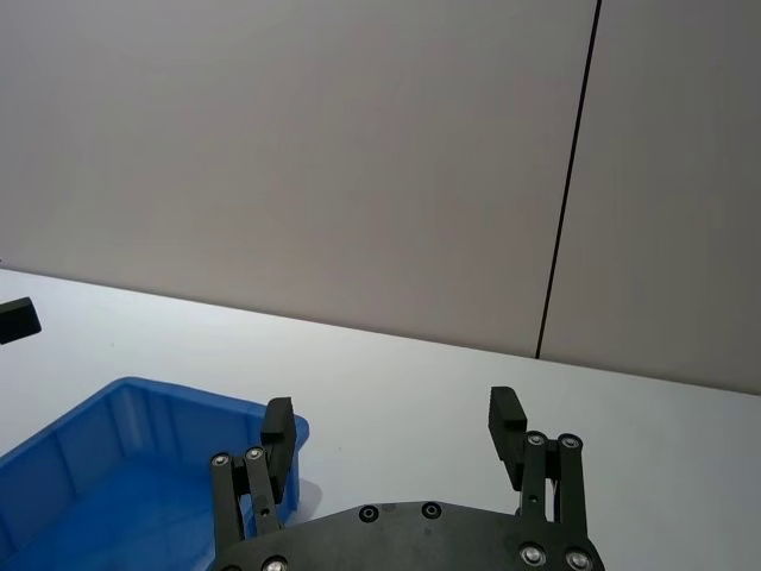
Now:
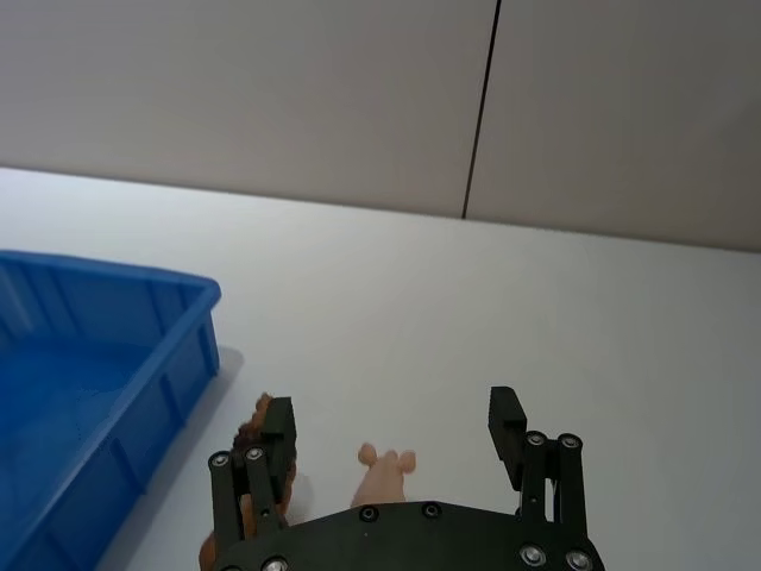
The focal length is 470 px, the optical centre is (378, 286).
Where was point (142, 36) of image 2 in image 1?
[258, 193]
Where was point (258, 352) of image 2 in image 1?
[335, 488]
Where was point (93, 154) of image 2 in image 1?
[203, 283]
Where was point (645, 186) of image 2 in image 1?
[728, 335]
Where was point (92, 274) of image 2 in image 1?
[200, 405]
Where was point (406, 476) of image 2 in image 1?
out of view
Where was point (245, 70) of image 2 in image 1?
[340, 221]
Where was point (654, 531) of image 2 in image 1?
out of view
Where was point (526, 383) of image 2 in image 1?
[608, 549]
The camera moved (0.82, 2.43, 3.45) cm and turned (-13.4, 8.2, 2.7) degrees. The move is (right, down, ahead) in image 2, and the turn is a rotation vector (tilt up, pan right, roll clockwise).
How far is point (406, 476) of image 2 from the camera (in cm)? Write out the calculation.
In image 1: out of view, so can't triangulate
Depth by eye ~ 29.0 cm
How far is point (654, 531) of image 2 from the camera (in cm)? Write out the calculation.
In image 1: out of view, so can't triangulate
Depth by eye ~ 26.9 cm
